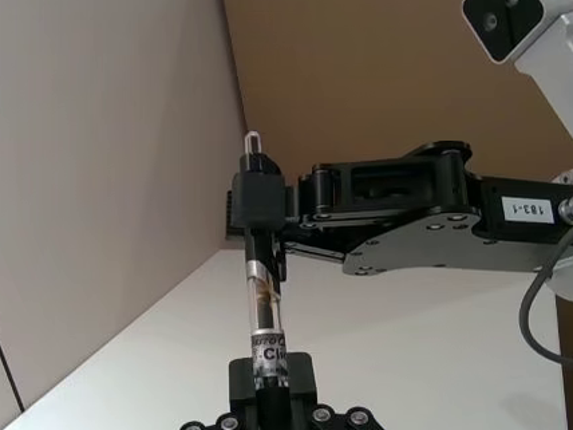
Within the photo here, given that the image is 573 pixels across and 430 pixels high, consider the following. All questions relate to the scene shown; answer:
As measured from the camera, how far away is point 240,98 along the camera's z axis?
95.8cm

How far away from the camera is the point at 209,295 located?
29.73 inches

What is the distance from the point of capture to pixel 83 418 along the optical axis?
525mm

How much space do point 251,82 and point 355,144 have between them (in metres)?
0.209

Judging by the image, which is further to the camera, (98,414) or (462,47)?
(462,47)

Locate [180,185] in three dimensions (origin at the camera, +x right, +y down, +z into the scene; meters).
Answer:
(-0.164, -0.045, 0.802)

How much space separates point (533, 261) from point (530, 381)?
1.089ft

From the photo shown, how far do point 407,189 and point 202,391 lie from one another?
43.6cm

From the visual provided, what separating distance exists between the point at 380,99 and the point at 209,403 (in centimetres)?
51.1

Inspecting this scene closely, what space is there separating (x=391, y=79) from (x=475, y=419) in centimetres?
50.0

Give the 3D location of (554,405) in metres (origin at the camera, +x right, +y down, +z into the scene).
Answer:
(0.226, 0.161, 0.465)

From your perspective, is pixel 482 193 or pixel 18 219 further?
pixel 18 219

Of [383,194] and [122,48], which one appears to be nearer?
[383,194]

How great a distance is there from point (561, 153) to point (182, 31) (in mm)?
571

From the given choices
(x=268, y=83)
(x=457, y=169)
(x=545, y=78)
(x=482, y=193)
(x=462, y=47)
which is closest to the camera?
(x=457, y=169)

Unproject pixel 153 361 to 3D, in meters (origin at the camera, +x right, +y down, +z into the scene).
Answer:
(-0.156, 0.170, 0.612)

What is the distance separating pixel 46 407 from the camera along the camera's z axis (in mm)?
549

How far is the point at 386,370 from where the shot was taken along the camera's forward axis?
544 mm

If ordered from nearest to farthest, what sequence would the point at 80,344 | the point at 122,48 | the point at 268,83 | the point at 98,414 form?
the point at 98,414 → the point at 80,344 → the point at 122,48 → the point at 268,83

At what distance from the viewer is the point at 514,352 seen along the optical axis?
0.542 metres

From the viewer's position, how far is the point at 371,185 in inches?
7.05

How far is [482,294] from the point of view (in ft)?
2.190

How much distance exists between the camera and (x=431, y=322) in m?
0.621
